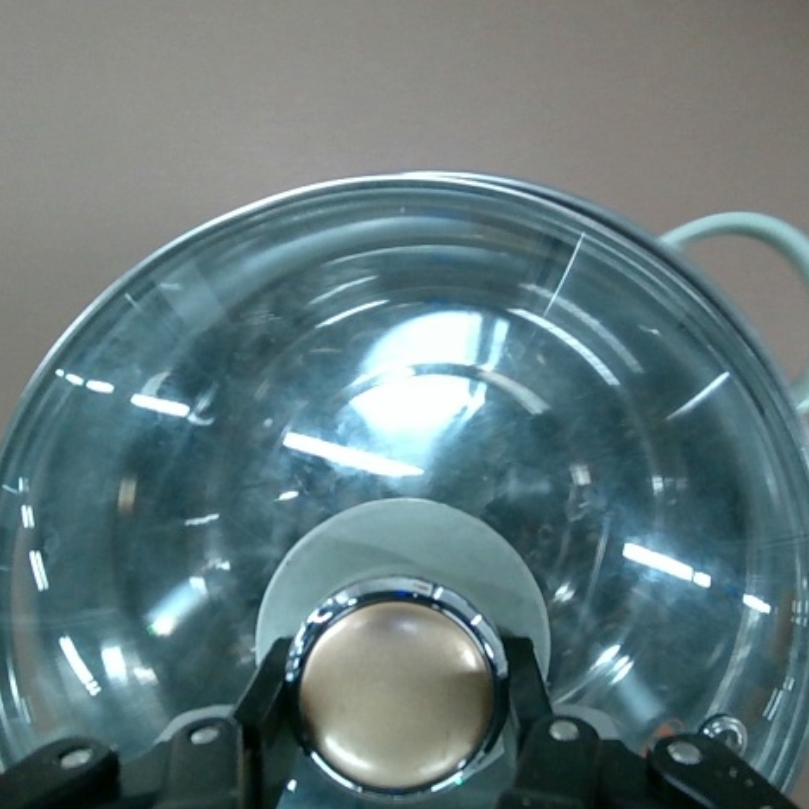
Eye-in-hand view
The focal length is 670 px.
the lid vs the tan knob nearer: The tan knob
3D dist the tan knob seen at (397, 694) to the lid seen at (475, 345): 4.1 inches
the tan knob grip opening: 1.5 inches
